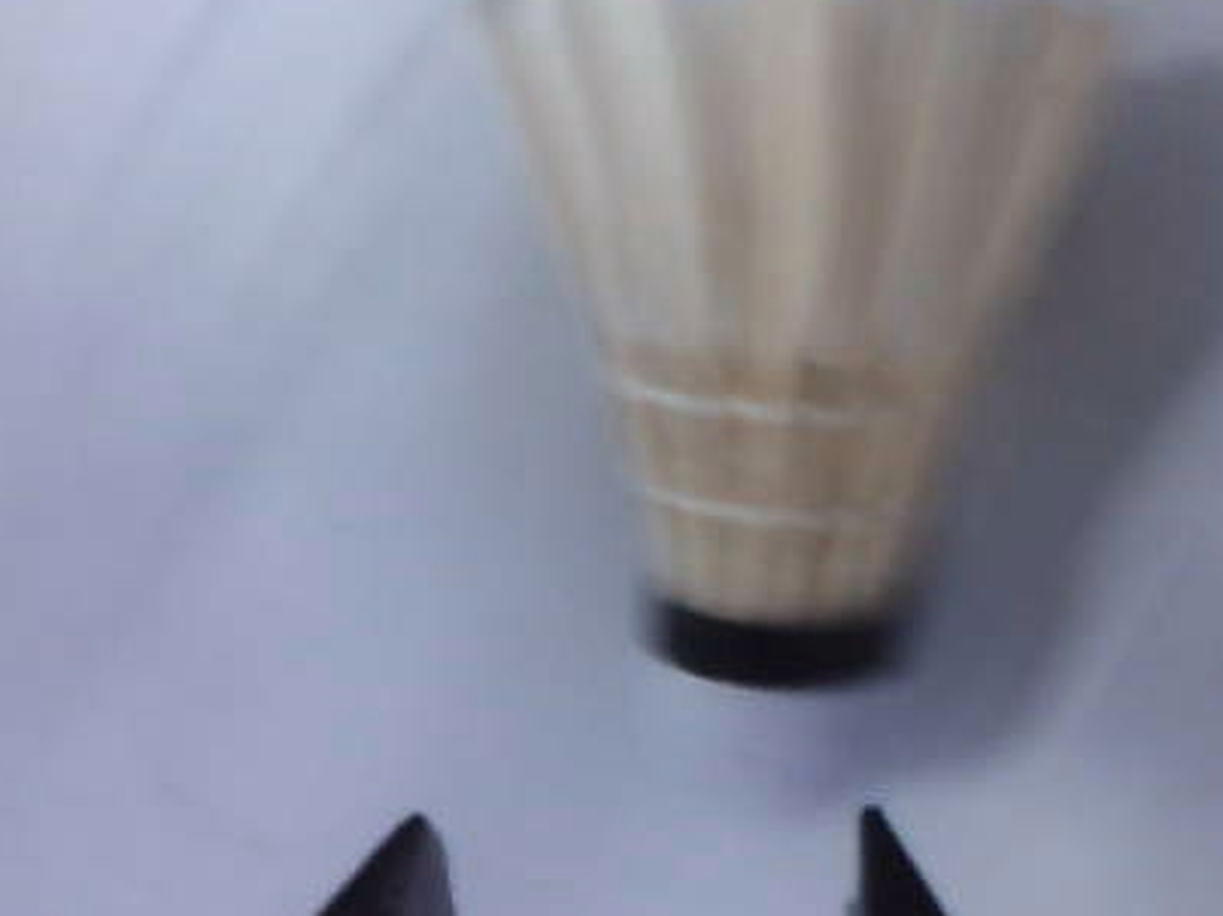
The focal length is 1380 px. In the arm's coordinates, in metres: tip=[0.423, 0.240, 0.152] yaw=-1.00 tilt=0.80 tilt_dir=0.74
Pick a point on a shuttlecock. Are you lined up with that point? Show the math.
Shuttlecock: pixel (805, 177)
Where the gripper would land if lowered vertically: (803, 754)
Error right in the picture ≈ 0.007 m
Error up in the picture ≈ 0.053 m
Picture right, in the arm's axes = (cos(yaw), sin(yaw)) = (cos(-1.00), sin(-1.00)) = (0.540, -0.841)
Picture up, in the arm's axes = (-sin(yaw), cos(yaw)) = (0.841, 0.540)
Move = error right × picture right + error up × picture up = 0.007 × (0.540, -0.841) + 0.053 × (0.841, 0.540) = (0.048, 0.023) m
Goal = tip + move = (0.423, 0.240) + (0.048, 0.023) = (0.471, 0.263) m
Distance to move = √(0.048² + 0.023²) = 0.053 m
Lined up (within 0.02 m)? 0.053 ≥ 0.02, so no
